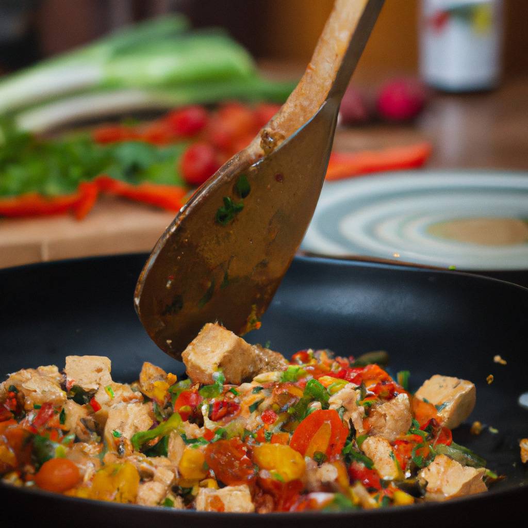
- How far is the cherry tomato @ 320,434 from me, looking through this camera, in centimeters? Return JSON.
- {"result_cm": 39.2}
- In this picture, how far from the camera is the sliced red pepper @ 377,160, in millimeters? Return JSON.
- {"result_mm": 756}
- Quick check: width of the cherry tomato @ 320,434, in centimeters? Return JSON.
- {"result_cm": 1.9}
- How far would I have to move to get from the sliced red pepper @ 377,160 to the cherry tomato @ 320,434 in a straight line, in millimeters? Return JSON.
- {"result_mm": 388}
